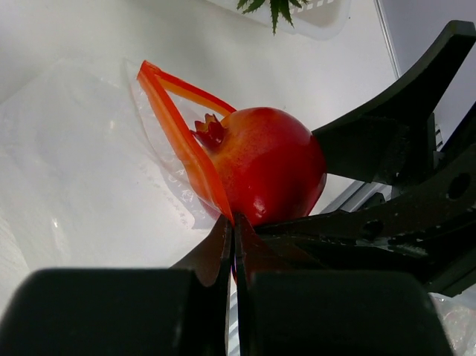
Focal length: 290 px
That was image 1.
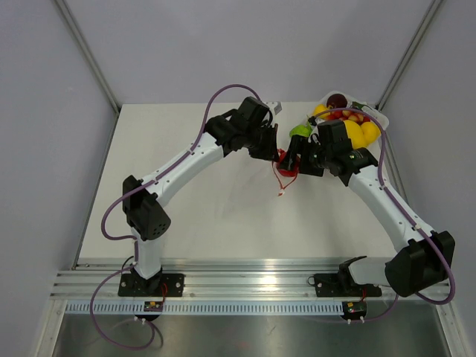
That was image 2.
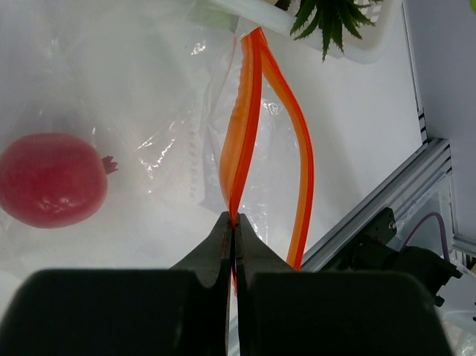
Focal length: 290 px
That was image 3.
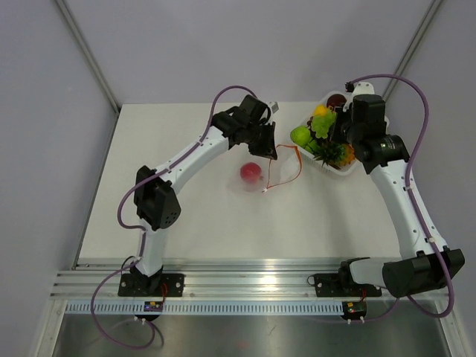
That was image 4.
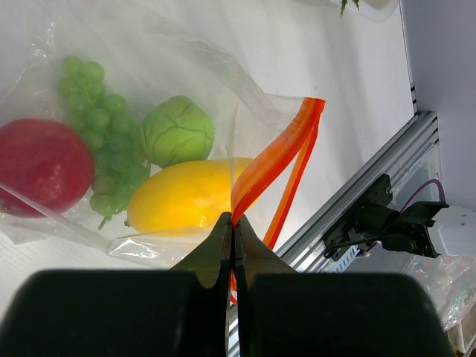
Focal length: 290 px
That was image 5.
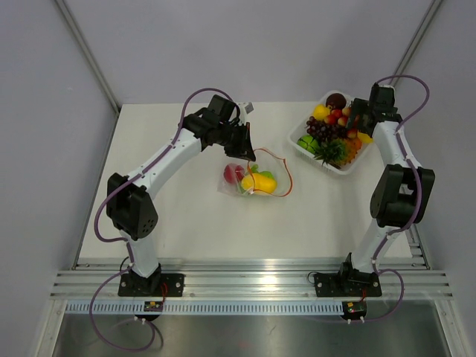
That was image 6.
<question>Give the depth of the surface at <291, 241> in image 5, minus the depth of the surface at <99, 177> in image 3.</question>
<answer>237 mm</answer>
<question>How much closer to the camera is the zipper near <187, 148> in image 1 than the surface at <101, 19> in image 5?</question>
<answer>115 mm</answer>
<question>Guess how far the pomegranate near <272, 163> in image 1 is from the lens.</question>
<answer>141 mm</answer>
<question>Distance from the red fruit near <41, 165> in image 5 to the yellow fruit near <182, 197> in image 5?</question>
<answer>107 mm</answer>
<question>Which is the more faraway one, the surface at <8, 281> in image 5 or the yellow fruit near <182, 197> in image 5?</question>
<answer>the surface at <8, 281> in image 5</answer>
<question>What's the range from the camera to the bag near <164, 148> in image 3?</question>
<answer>309 mm</answer>
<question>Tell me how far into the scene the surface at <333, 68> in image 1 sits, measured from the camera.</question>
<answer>449 mm</answer>
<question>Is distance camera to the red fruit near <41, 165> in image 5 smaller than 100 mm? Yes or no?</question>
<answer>no</answer>
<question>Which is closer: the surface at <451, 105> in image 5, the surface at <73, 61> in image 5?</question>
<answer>the surface at <73, 61> in image 5</answer>
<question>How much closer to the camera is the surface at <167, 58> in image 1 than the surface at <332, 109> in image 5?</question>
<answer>126 mm</answer>
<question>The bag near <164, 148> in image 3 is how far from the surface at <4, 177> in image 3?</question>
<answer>139 mm</answer>
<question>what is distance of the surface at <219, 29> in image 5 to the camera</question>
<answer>325 mm</answer>
